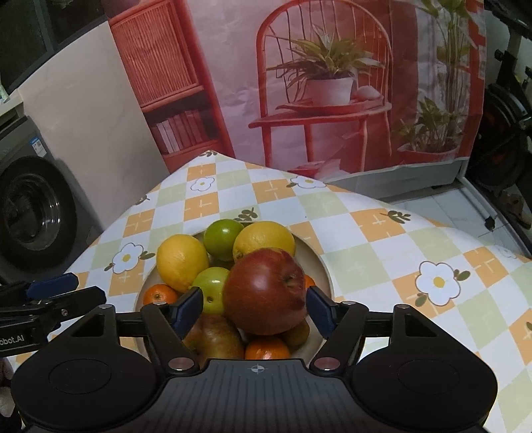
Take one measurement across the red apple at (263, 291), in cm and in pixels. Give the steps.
Physical span ≈ 5.1 cm
Edge pixels: (262, 248), (265, 335)
Apparent span = √((265 - 262)² + (335 - 248)²) = 87 px
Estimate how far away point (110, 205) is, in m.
1.137
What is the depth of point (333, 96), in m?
0.614
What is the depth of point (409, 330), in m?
0.073
